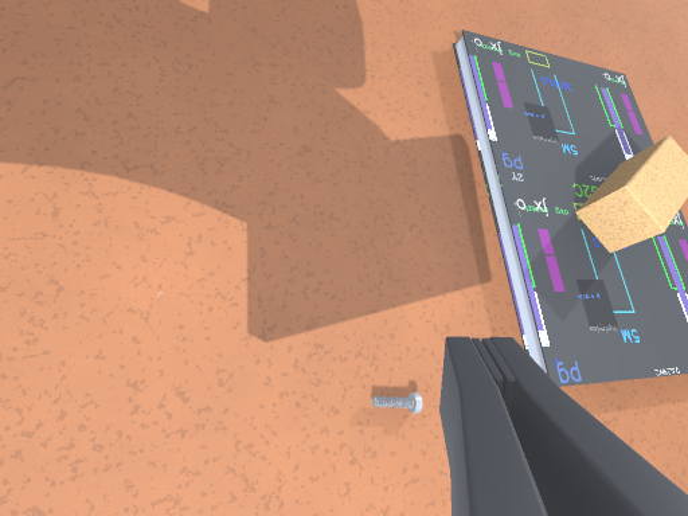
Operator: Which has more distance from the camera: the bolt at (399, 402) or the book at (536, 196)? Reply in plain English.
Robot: That would be the book.
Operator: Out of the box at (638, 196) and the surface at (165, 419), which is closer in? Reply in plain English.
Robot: The surface at (165, 419), by the look of it.
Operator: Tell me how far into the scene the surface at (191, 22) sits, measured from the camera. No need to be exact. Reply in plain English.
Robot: Roughly 8 inches.
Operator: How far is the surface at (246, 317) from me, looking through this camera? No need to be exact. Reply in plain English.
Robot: Somewhere near 6 inches.
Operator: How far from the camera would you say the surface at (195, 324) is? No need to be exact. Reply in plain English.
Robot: I'd say 6 inches.
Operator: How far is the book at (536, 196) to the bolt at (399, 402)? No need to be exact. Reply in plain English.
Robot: 5 inches or so.
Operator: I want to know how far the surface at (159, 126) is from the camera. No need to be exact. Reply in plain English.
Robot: Depth: 7 inches.
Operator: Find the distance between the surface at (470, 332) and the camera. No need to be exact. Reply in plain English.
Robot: Estimated at 7 inches.
